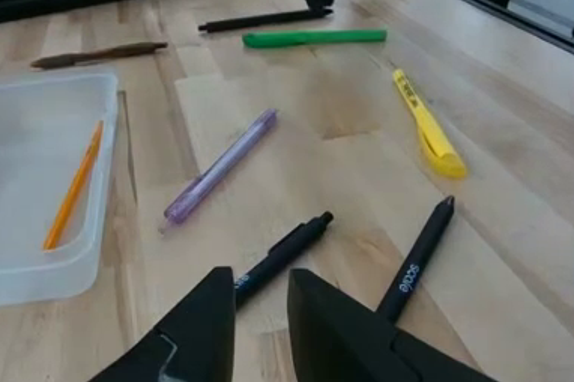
Which side of the image centre is crowded by the lilac pen at [200, 188], right or left? Answer: left
If the photo were a map with north at the top, would the green pen at [274, 39] be north of the lilac pen at [200, 188]? Answer: yes
If the arm jogs its gripper a bit to the left in the camera image, does that move it toward or away from the green pen at [274, 39]? Answer: away from
Of the statements the lilac pen at [200, 188] is nearer or the green pen at [274, 39] is nearer, regarding closeness to the lens, which one holds? Answer: the lilac pen is nearer
